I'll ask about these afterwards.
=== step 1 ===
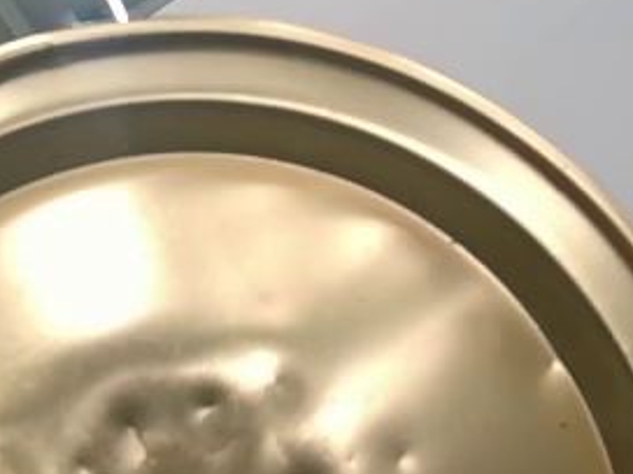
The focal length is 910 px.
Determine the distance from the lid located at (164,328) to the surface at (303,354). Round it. Roughly 2 cm in a straight line.
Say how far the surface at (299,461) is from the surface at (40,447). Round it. It comes to 4 cm.
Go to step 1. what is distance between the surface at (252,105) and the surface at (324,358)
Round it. Just about 4 cm.
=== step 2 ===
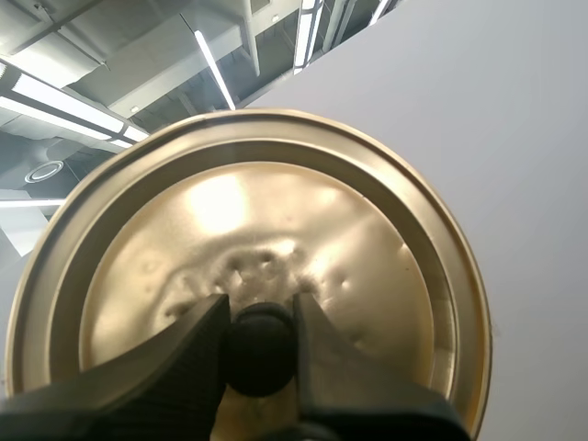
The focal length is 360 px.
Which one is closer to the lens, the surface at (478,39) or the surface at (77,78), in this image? The surface at (478,39) is nearer the lens.
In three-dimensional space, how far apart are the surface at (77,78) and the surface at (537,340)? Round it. approx 322 cm
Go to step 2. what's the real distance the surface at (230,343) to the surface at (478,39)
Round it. Roughly 43 cm.
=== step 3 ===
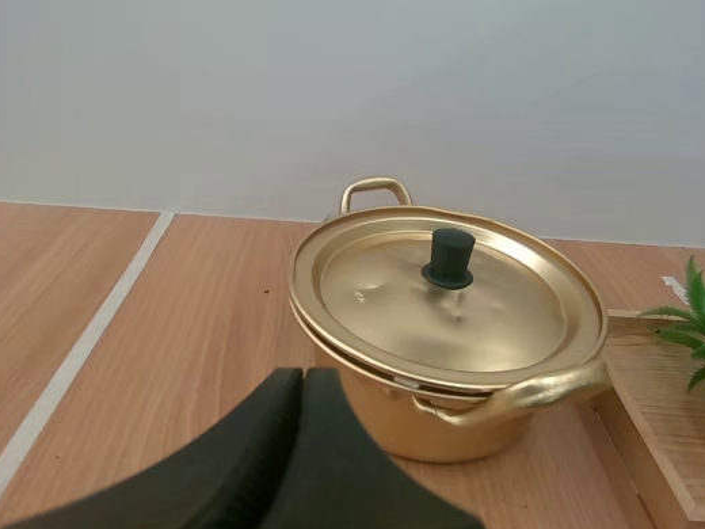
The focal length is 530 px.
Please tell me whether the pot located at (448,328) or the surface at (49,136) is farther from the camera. The surface at (49,136), it's more distant.
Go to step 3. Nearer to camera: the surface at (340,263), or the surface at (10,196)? The nearer one is the surface at (340,263).
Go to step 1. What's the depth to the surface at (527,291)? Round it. Depth: 15 cm.
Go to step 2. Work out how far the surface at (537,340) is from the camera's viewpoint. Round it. 42 cm.
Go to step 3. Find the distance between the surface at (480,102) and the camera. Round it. 44 cm or so.
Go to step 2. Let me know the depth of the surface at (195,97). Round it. About 366 cm from the camera.
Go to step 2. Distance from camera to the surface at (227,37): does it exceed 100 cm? Yep
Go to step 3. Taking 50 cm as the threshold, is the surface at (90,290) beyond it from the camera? Nope
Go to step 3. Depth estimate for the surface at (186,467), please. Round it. The depth is 7 cm.
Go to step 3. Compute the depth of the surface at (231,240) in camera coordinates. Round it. Roughly 46 cm from the viewpoint.
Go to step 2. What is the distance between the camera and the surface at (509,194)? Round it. The camera is 41 cm from the surface at (509,194).
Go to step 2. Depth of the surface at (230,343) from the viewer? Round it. Maybe 12 cm.
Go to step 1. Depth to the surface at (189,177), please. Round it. 15 cm.
